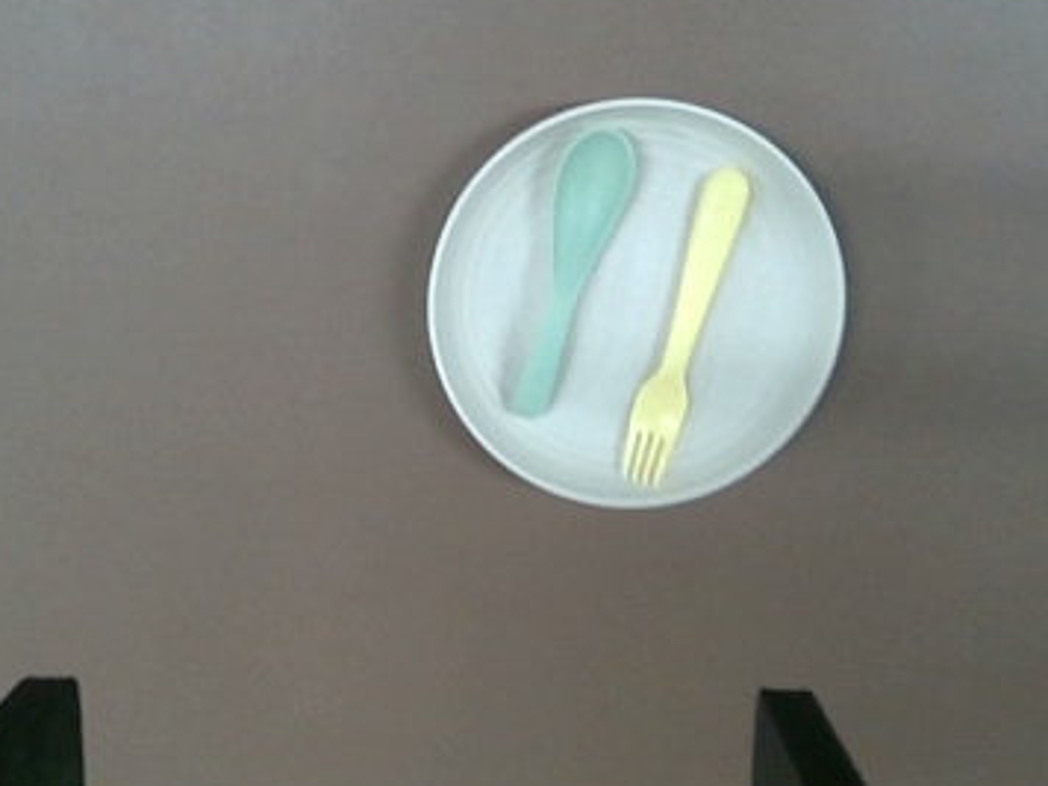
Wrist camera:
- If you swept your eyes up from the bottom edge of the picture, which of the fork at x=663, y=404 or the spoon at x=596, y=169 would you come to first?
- the fork
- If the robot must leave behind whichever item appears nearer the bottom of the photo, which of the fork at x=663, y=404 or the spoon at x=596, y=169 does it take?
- the spoon
